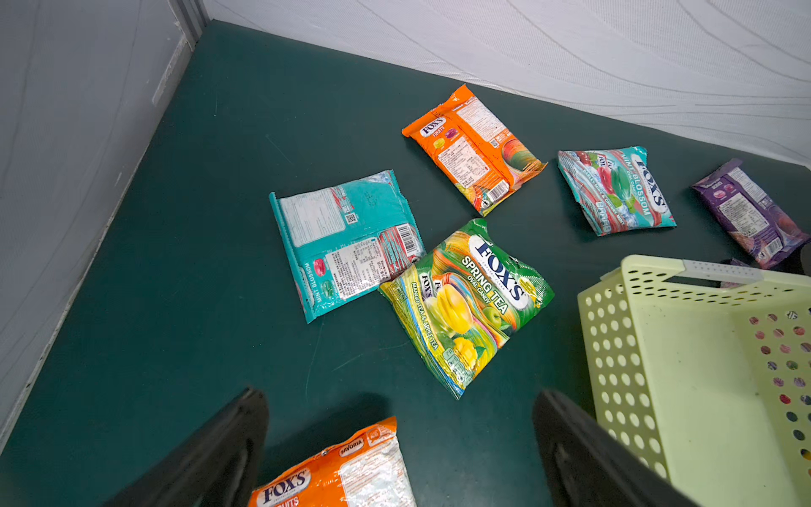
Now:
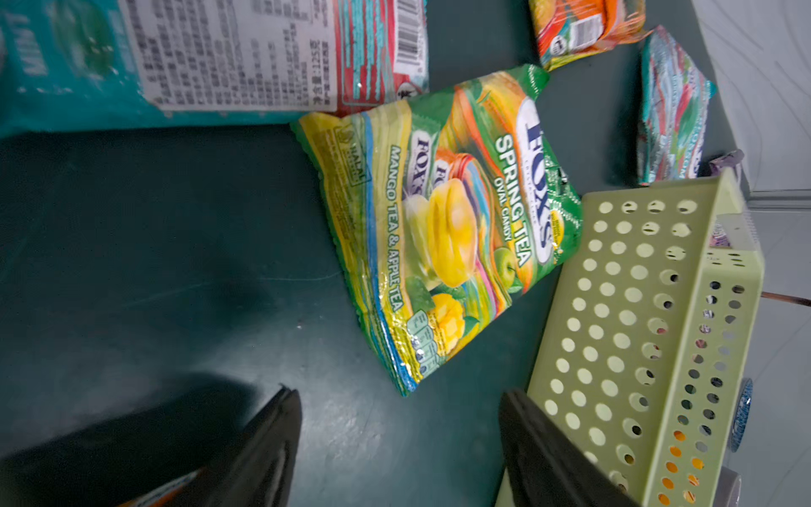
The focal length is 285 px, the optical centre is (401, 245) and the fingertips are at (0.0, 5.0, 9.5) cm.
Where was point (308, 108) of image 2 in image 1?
[381, 282]
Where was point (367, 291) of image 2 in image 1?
[421, 344]
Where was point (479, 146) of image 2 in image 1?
[453, 266]
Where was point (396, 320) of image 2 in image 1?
[437, 354]
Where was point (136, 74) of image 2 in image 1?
[338, 292]
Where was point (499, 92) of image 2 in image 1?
[455, 241]
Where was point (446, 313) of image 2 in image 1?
[463, 347]
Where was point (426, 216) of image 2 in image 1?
[437, 304]
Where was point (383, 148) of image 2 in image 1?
[409, 285]
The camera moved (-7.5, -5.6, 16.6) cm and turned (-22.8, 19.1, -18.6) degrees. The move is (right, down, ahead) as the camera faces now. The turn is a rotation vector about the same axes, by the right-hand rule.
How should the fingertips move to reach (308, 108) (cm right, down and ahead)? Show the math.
Same point in image 1: (381, 282)
Lens distortion: small, but non-square pixels can throw off triangulation
Depth by eye ≈ 10.5 cm
Right of the camera ≈ -3.4 cm
Down from the camera ≈ -4.7 cm
Offset = (right, down, depth) − fingertips = (-3.4, -4.7, 10.5) − (0.0, 5.0, 9.5) = (-3.4, -9.7, 1.0) cm
Between the fingers? no
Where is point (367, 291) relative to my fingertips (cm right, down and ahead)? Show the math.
Same point in image 1: (421, 344)
Lens distortion: small, but non-square pixels can throw off triangulation
Depth by eye ≈ 12.5 cm
Right of the camera = (x − centre x) × depth / focal length = (367 − 401) × 12.5 / 285 = -1.5 cm
Down from the camera = (y − centre y) × depth / focal length = (291 − 245) × 12.5 / 285 = 2.0 cm
Offset = (right, down, depth) − fingertips = (-1.5, 2.0, 12.5) − (0.0, 5.0, 9.5) = (-1.5, -3.0, 3.0) cm
Between the fingers? no
